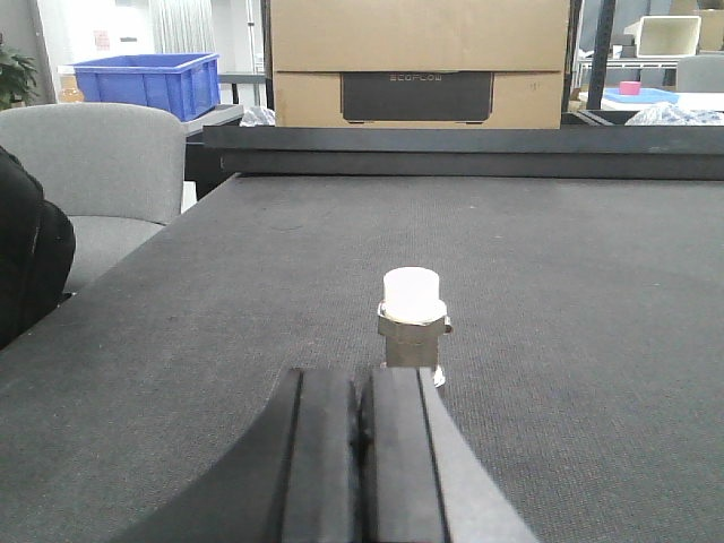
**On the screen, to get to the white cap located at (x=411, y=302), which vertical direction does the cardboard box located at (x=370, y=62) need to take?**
down

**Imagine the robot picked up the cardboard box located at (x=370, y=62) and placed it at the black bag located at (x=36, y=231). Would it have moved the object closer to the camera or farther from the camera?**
closer

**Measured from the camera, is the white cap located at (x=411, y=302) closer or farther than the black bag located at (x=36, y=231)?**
closer

